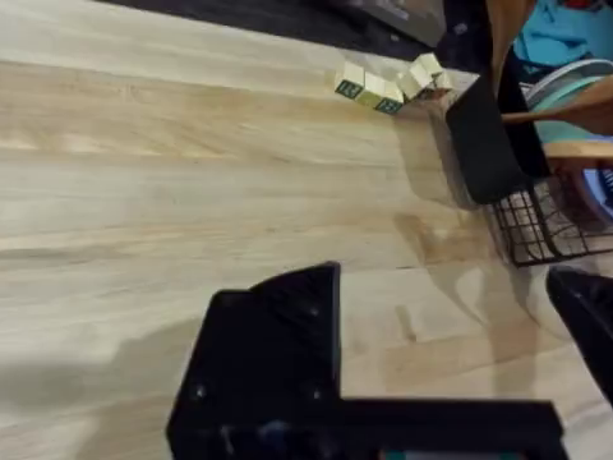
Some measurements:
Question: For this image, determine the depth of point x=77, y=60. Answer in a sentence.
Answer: It's 481 mm away.

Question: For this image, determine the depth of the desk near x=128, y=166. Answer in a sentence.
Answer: It's 465 mm away.

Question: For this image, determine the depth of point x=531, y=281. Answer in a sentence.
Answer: It's 653 mm away.

